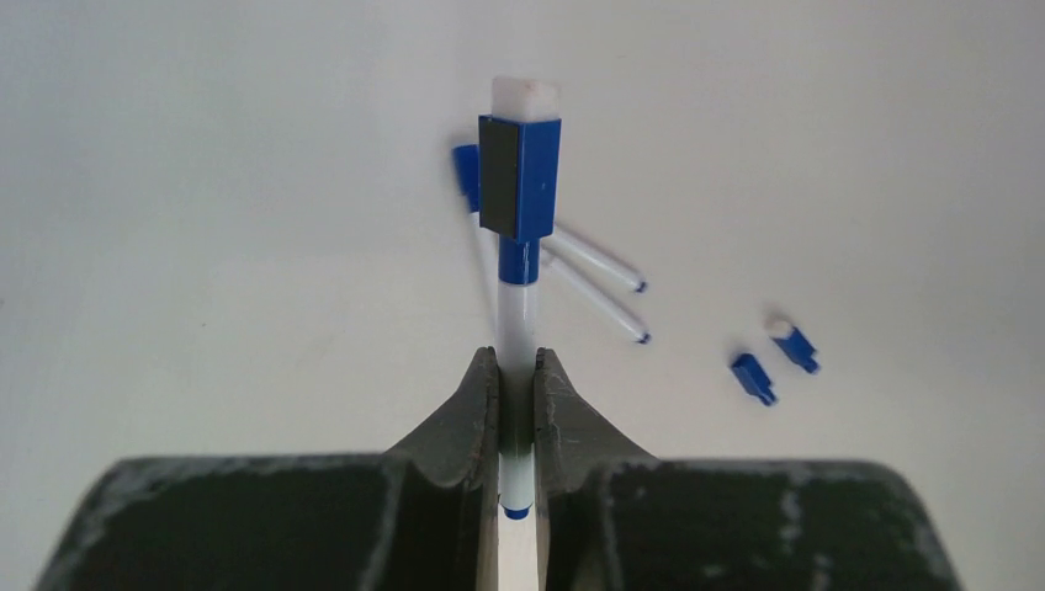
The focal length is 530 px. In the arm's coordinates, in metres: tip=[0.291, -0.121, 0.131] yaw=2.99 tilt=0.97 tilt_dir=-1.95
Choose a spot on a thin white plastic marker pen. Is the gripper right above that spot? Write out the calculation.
Thin white plastic marker pen: at (520, 126)
Spot straight below the gripper: (447, 345)
Gap right in the image ≈ -0.017 m, after correcting for the viewing angle (in raw pixels, the point is right of the landing spot)
Gap up in the image ≈ 0.045 m
Image right, in the arm's axes = (cos(yaw), sin(yaw)) = (cos(2.99), sin(2.99)) = (-0.989, 0.151)
Image up, in the arm's axes = (-sin(yaw), cos(yaw)) = (-0.151, -0.989)
Move = gap right × image right + gap up × image up = -0.017 × (-0.989, 0.151) + 0.045 × (-0.151, -0.989) = (0.010, -0.047) m
Goal = tip + move = (0.291, -0.121) + (0.010, -0.047) = (0.301, -0.168) m
Distance to move = √(0.010² + (-0.047)²) = 0.048 m
Lined up (within 0.02 m)? 0.048 ≥ 0.02, so no
